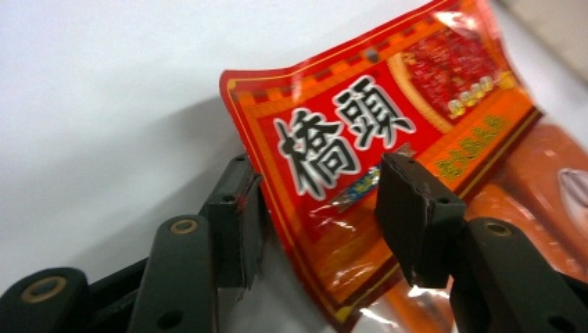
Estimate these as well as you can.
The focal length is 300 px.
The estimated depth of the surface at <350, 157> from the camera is 4 inches.
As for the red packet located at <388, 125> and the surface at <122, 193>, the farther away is the red packet located at <388, 125>.
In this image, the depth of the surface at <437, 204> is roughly 3 inches.
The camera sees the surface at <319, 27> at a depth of 6 inches.
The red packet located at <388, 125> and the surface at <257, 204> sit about 3 inches from each other.
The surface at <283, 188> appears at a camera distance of 4 inches.
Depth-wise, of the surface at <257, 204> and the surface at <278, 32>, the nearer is the surface at <257, 204>.
